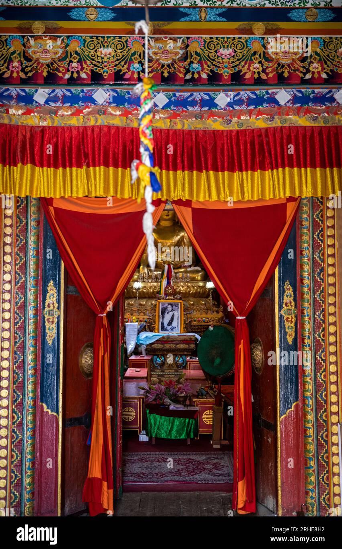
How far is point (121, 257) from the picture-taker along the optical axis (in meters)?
3.87

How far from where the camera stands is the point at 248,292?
12.8 ft

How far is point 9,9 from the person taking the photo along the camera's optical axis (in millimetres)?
3660

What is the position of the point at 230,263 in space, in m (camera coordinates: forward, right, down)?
(3.90, 0.50, -0.09)

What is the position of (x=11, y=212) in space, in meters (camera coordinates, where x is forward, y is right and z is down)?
(3.91, -1.33, -0.52)

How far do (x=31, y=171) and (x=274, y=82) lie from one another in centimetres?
209

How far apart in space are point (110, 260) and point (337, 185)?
1.93 metres

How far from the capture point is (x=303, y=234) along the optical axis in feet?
13.1

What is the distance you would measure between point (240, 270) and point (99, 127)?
5.35ft

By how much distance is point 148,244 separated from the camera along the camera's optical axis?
1959 millimetres

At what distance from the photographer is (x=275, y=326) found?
3.91m

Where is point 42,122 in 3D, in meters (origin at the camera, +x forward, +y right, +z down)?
(3.78, -1.04, -1.23)

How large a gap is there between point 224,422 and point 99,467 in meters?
2.45

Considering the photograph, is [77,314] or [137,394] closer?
[77,314]

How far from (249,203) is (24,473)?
2.87 meters

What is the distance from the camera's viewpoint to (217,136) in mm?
3819

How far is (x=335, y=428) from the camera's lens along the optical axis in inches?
151

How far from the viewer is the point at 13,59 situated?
12.3 ft

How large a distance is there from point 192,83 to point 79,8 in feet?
3.45

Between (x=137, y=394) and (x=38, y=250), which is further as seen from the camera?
(x=137, y=394)
